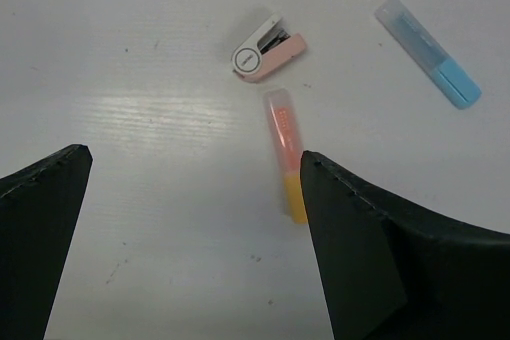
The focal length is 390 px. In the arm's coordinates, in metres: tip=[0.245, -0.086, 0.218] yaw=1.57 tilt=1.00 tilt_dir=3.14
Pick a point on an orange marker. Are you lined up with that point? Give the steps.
Orange marker: pixel (280, 112)
Going straight down, the gripper lands at: (201, 160)
Gap right in the picture ~ 0.069 m
Gap up in the picture ~ 0.042 m
Picture right, in the arm's axes = (cos(yaw), sin(yaw)) = (cos(1.57), sin(1.57)) = (0.001, 1.000)
Picture up, in the arm's axes = (-sin(yaw), cos(yaw)) = (-1.000, 0.001)
Move = gap right * picture right + gap up * picture up = 0.069 * (0.001, 1.000) + 0.042 * (-1.000, 0.001) = (-0.042, 0.069) m
New position = tip + move = (0.245, -0.086) + (-0.042, 0.069) = (0.203, -0.017) m
Distance to move = sqrt((-0.042)**2 + 0.069**2) = 0.081 m
Lined up (within 0.02 m)? 0.081 >= 0.02, so no
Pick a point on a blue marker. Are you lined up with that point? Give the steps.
Blue marker: pixel (395, 17)
Going straight down, the gripper lands at: (201, 160)
Gap right in the picture ~ 0.173 m
Gap up in the picture ~ 0.127 m
Picture right, in the arm's axes = (cos(yaw), sin(yaw)) = (cos(1.57), sin(1.57)) = (0.001, 1.000)
Picture up, in the arm's axes = (-sin(yaw), cos(yaw)) = (-1.000, 0.001)
Move = gap right * picture right + gap up * picture up = 0.173 * (0.001, 1.000) + 0.127 * (-1.000, 0.001) = (-0.127, 0.173) m
New position = tip + move = (0.245, -0.086) + (-0.127, 0.173) = (0.118, 0.087) m
Distance to move = sqrt((-0.127)**2 + 0.173**2) = 0.215 m
Lined up (within 0.02 m)? 0.215 >= 0.02, so no
